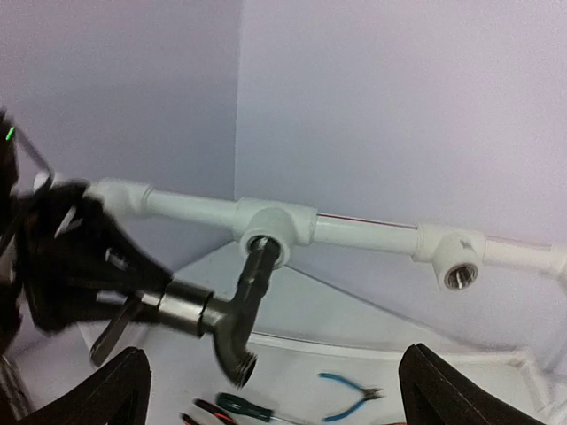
> By the rule that equal-sized things look smaller with distance, which of two equal-sized objects at these positions would seem smallest, the white pipe at [363, 230] or the faucet at [190, 308]? Format: JSON
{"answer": "the white pipe"}
> Cutting away the image from the bottom up, is the faucet at [190, 308] gone before the white pipe at [363, 230]? Format: JSON
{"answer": "yes"}
> Sliding the faucet at [190, 308] straight sideways out of the frame, which way is the shorter trip, left or right? Format: JSON
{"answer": "left"}
> Which way should the gripper drift, right or left, to steer clear of the faucet at [190, 308]? Format: JSON
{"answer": "right"}
